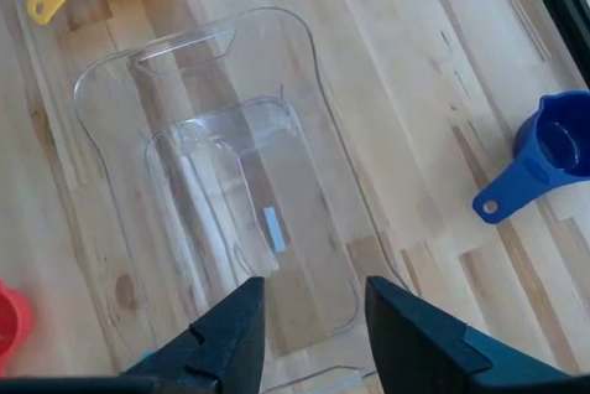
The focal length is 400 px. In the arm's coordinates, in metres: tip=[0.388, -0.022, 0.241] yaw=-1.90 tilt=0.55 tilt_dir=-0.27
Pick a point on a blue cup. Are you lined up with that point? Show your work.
Blue cup: at (573, 136)
Spot straight below the gripper: (304, 299)
Error right in the image ≈ 0.246 m
Error up in the image ≈ 0.146 m
Image right, in the arm's axes = (cos(yaw), sin(yaw)) = (cos(-1.90), sin(-1.90)) = (-0.323, -0.946)
Image up, in the arm's axes = (-sin(yaw), cos(yaw)) = (0.946, -0.323)
Move = error right * image right + error up * image up = 0.246 * (-0.323, -0.946) + 0.146 * (0.946, -0.323) = (0.059, -0.280) m
Target = tip + move = (0.388, -0.022) + (0.059, -0.280) = (0.447, -0.302) m
Distance to move = sqrt(0.059^2 + (-0.280)^2) = 0.286 m
Lined up (within 0.02 m)? 0.286 >= 0.02, so no
